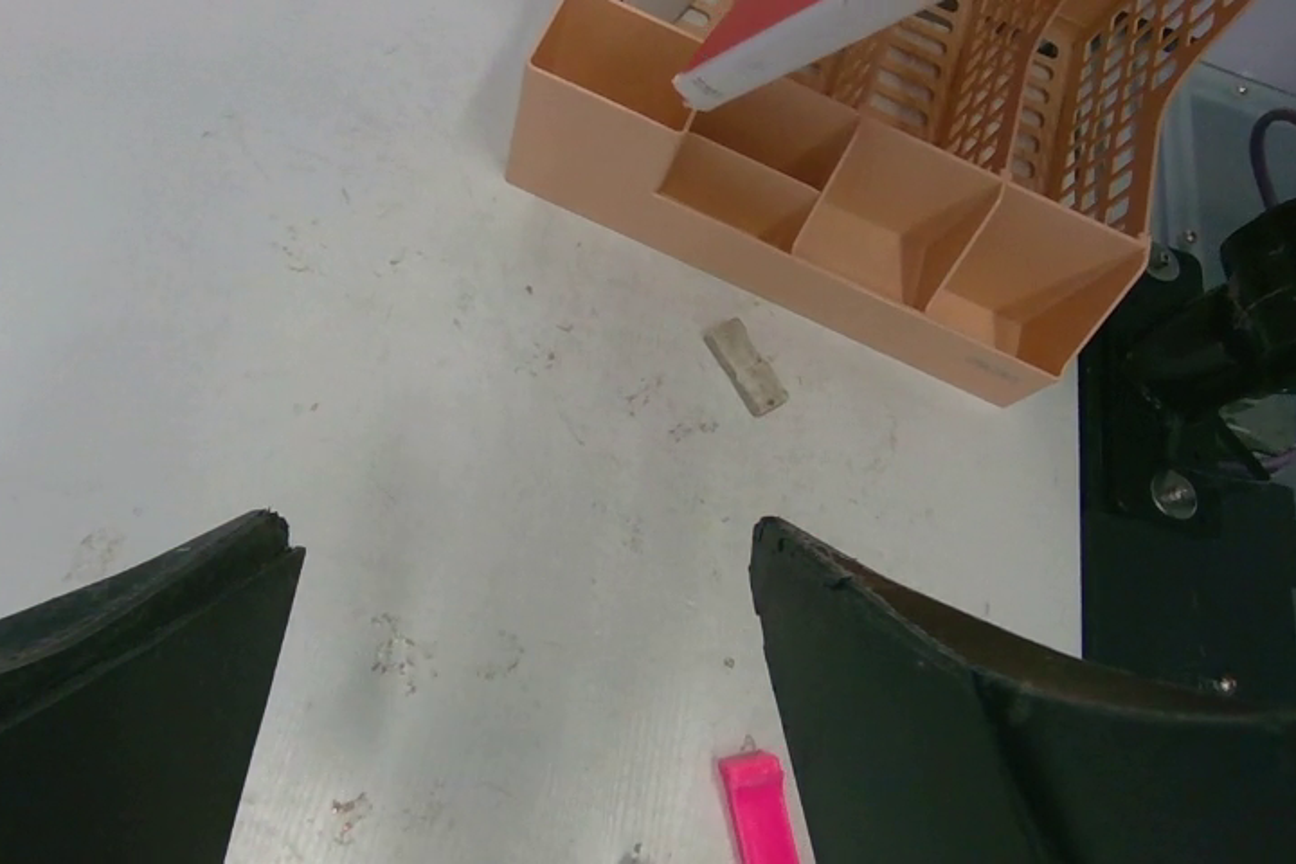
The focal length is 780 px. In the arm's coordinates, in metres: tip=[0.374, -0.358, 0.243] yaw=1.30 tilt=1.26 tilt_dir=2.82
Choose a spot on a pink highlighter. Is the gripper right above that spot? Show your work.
Pink highlighter: pixel (753, 774)
Spot straight below the gripper: (452, 652)
Gap right in the picture ≈ 0.138 m
Gap up in the picture ≈ -0.051 m
Picture right, in the arm's axes = (cos(yaw), sin(yaw)) = (cos(1.30), sin(1.30)) = (0.267, 0.964)
Picture up, in the arm's axes = (-sin(yaw), cos(yaw)) = (-0.964, 0.267)
Move = gap right × picture right + gap up × picture up = 0.138 × (0.267, 0.964) + (-0.051) × (-0.964, 0.267) = (0.086, 0.119) m
Target = tip + move = (0.374, -0.358) + (0.086, 0.119) = (0.460, -0.239) m
Length of the move = √(0.086² + 0.119²) = 0.147 m
Lined up (within 0.02 m)? 0.147 ≥ 0.02, so no
